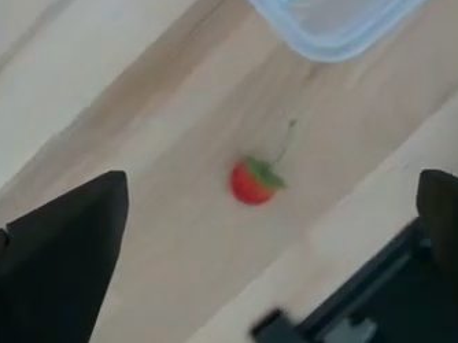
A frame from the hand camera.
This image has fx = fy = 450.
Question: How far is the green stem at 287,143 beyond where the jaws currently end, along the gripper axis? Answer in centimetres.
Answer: 13.6 centimetres

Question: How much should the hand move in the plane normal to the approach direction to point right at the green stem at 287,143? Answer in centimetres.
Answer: Right: 1.8 centimetres, then down: 4.5 centimetres

